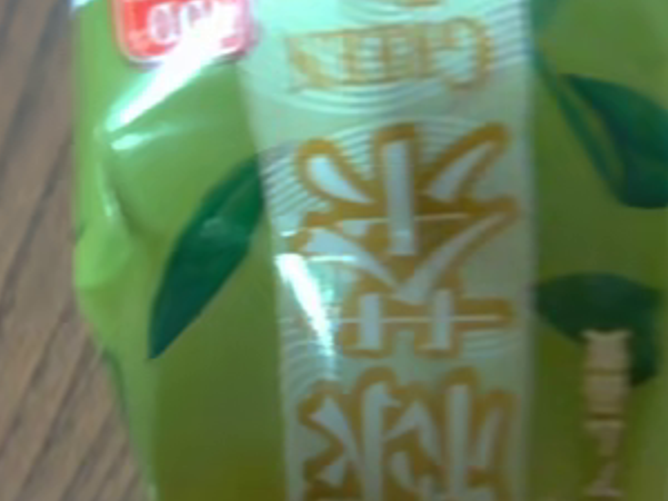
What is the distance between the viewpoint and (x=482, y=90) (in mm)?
57

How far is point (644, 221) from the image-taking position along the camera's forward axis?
0.056 m

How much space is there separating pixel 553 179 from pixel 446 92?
0.011 m

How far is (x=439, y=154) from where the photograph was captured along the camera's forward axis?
0.188 ft

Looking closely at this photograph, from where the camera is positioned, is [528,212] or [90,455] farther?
[90,455]

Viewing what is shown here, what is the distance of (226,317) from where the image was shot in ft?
0.202

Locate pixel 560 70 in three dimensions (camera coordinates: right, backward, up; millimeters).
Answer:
(18, -56, 14)

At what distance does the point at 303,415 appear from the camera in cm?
6.0

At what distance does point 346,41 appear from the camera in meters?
0.059

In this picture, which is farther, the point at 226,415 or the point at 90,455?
the point at 90,455

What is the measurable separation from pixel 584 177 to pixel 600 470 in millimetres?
24

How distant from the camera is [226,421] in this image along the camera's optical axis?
0.062 meters

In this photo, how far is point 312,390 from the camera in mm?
60

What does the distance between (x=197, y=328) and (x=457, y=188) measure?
0.081ft

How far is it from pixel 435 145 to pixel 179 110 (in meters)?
0.022

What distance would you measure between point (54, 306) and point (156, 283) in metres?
0.093

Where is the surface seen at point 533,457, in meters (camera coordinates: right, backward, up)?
(0.016, -0.056, -0.017)

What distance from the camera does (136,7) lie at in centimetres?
6.4

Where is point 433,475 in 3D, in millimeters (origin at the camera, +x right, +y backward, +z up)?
(8, -58, -18)

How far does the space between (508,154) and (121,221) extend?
0.033 metres

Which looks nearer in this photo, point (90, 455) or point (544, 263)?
point (544, 263)
